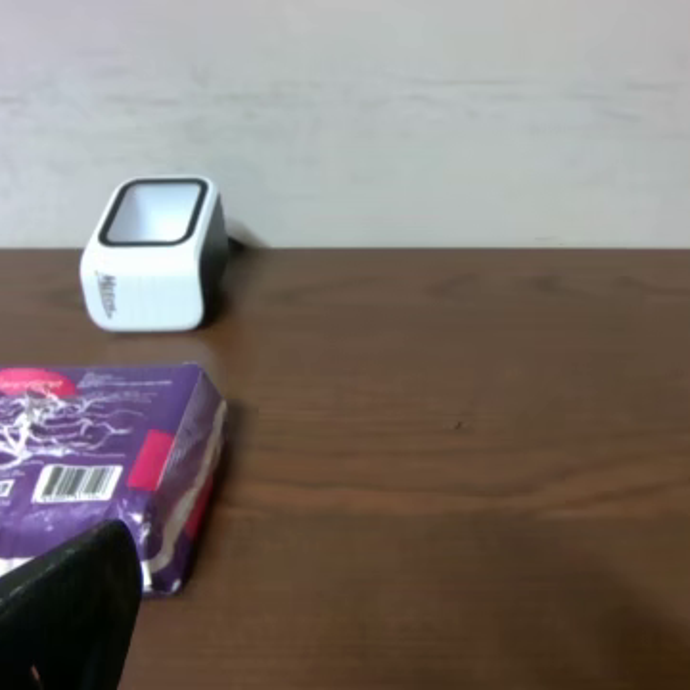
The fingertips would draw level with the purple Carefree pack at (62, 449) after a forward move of 15.5 cm.
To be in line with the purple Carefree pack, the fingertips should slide 16.6 cm left.
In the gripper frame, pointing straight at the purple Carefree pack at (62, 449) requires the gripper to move down.
